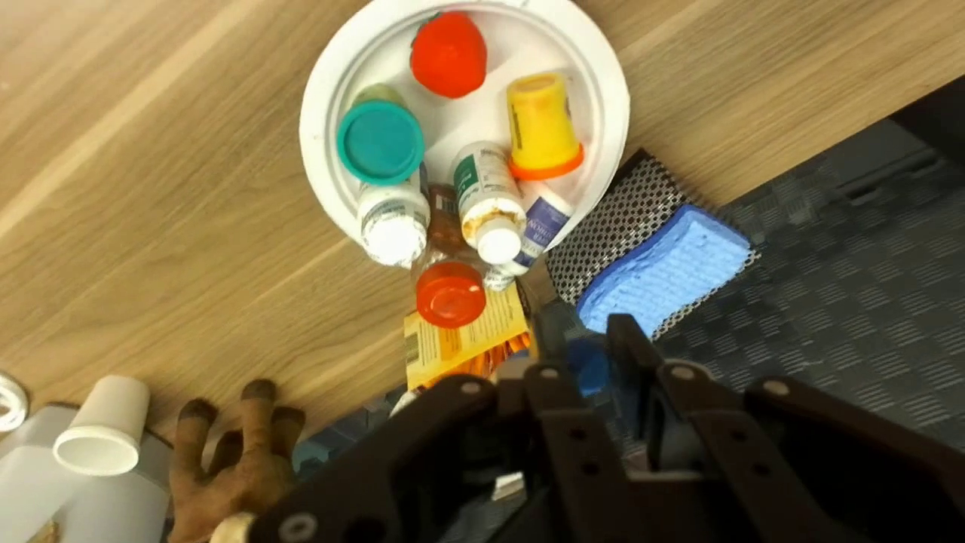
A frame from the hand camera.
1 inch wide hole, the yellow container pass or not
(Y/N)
N.

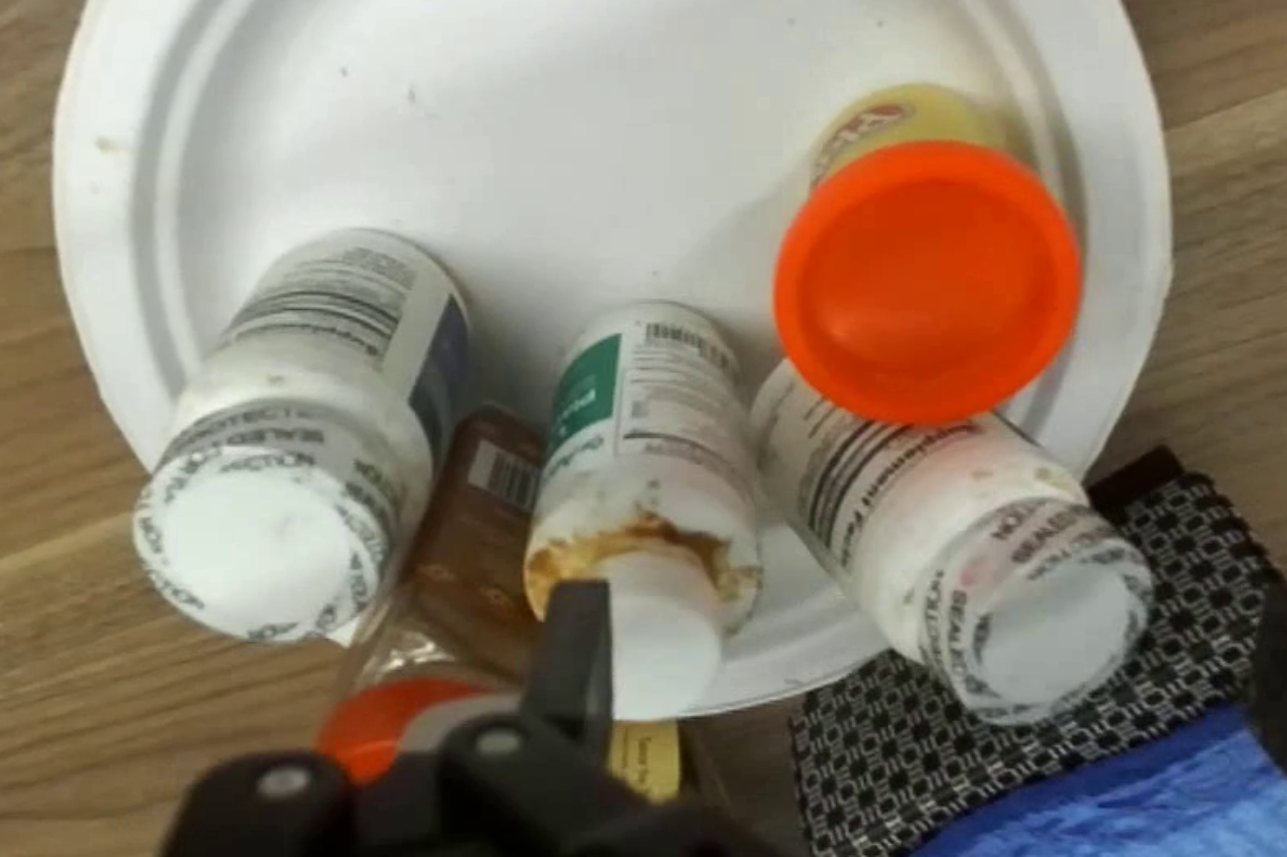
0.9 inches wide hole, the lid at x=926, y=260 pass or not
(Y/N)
N.

